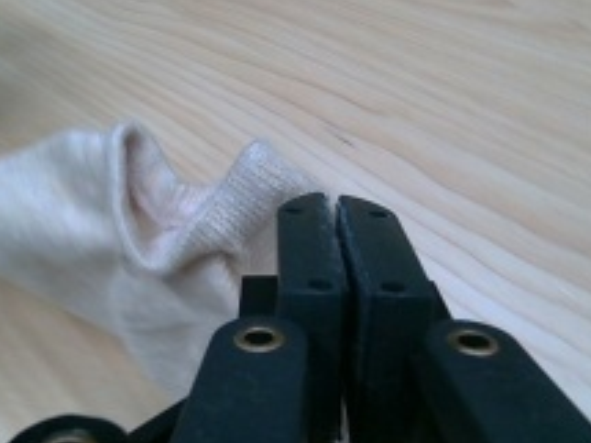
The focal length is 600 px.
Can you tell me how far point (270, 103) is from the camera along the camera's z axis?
255 mm

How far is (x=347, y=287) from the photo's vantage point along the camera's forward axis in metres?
0.086

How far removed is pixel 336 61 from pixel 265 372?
0.221 m

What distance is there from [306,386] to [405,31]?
240 mm

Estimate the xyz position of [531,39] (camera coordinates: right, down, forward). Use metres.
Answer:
(0.103, -0.079, 0.262)

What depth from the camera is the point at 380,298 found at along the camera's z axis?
2.96 inches

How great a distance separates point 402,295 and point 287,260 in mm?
18

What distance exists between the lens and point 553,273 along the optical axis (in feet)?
0.616

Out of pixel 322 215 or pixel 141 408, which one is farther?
pixel 141 408

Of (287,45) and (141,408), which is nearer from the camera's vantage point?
(141,408)

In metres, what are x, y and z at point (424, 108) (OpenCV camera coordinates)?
(0.052, -0.045, 0.242)

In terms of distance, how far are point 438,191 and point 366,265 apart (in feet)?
0.456

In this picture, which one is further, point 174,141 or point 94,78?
point 94,78

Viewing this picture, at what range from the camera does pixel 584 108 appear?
0.760 ft

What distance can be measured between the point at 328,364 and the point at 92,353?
13.2cm

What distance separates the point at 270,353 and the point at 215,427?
1.3 centimetres

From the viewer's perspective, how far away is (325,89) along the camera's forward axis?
256 mm

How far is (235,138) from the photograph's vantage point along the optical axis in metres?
0.244

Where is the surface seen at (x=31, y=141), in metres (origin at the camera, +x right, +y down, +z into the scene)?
(-0.115, -0.035, 0.258)

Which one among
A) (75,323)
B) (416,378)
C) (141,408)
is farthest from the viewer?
(75,323)

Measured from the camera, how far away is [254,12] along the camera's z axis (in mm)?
301

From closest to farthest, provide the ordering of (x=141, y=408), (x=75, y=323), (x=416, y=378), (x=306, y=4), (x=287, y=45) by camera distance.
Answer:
1. (x=416, y=378)
2. (x=141, y=408)
3. (x=75, y=323)
4. (x=287, y=45)
5. (x=306, y=4)

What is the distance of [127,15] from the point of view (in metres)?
0.314
